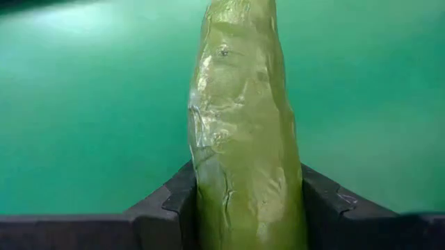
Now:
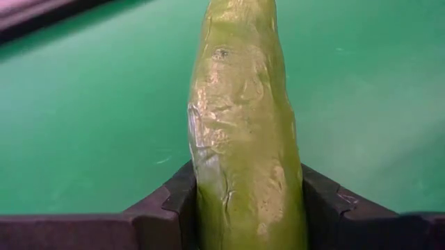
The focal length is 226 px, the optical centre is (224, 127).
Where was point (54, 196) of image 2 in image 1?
[81, 127]
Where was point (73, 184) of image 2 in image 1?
[99, 119]
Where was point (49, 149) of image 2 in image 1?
[87, 87]
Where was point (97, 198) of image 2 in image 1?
[117, 135]
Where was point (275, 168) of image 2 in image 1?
moved
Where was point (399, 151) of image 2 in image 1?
[410, 141]
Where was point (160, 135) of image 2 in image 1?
[185, 90]
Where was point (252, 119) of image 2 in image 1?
moved
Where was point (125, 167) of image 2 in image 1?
[148, 112]
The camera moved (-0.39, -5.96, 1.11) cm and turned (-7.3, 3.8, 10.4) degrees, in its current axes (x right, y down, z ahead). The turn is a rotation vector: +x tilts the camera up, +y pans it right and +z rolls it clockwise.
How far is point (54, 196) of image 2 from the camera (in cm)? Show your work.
Same point in image 1: (81, 127)
Lens distortion: small
Without the rotation = (81, 127) rotated by (7.3, -3.8, -10.4) degrees = (59, 126)
Shift in y = 126 - 196 = -70 px
Pixels from centre = 126 - 127 = -1 px
Depth = (focal length · move down - pixels from centre · move ahead) / shift = (226 · (-5.96) - (-1) · 1.11) / (-70) = (-1346.96 - (-1.11)) / (-70) = -1345.85 / (-70) = 19.2 cm
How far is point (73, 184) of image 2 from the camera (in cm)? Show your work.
Same point in image 1: (99, 119)
Lens distortion: small
Without the rotation = (99, 119) rotated by (7.3, -3.8, -10.4) degrees = (76, 114)
Shift in y = 114 - 184 = -70 px
Pixels from centre = 114 - 127 = -13 px
Depth = (focal length · move down - pixels from centre · move ahead) / shift = (226 · (-5.96) - (-13) · 1.11) / (-70) = (-1346.96 - (-14.43)) / (-70) = -1332.53 / (-70) = 19.0 cm
